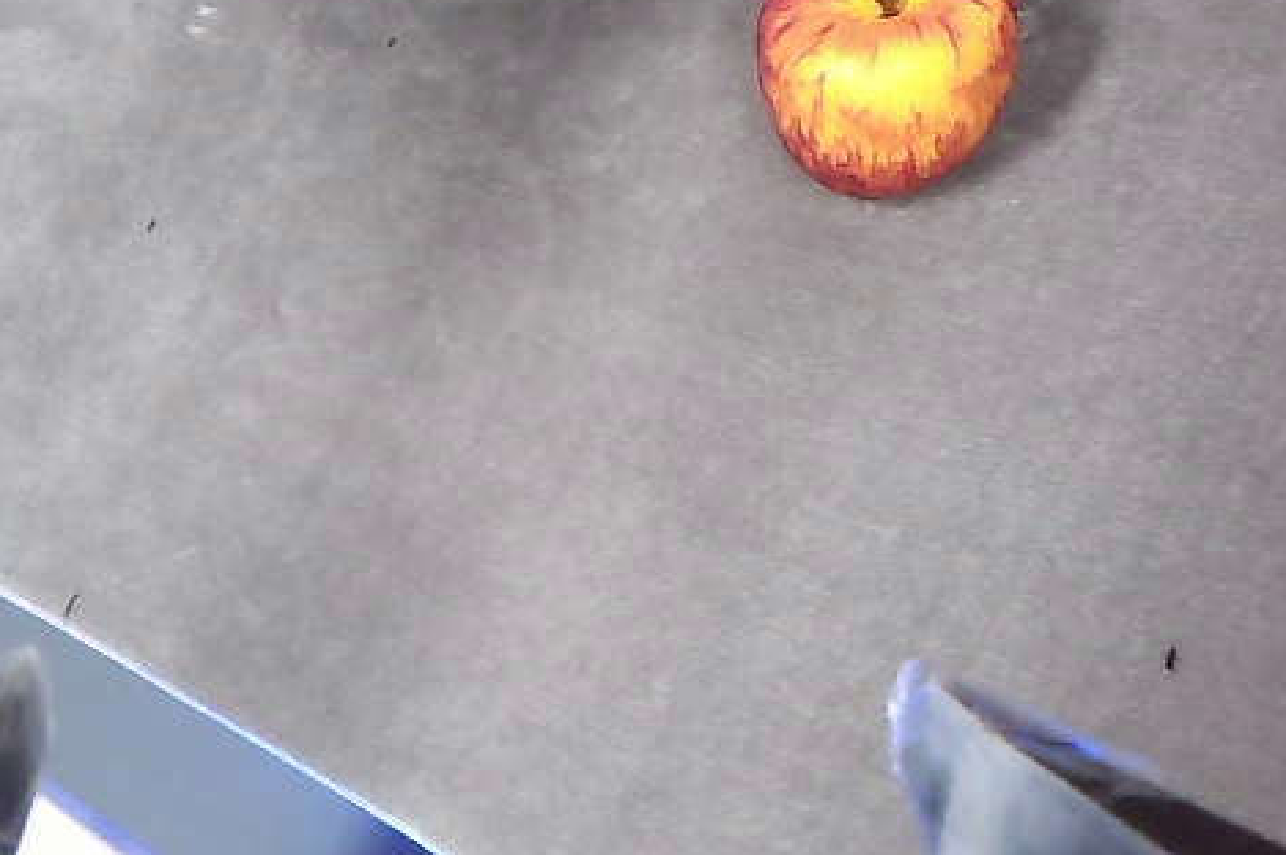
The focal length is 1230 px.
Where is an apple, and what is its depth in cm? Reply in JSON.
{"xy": [889, 50], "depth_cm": 32.3}
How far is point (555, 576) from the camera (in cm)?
37.8
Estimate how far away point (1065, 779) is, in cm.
10.5
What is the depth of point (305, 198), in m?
0.48
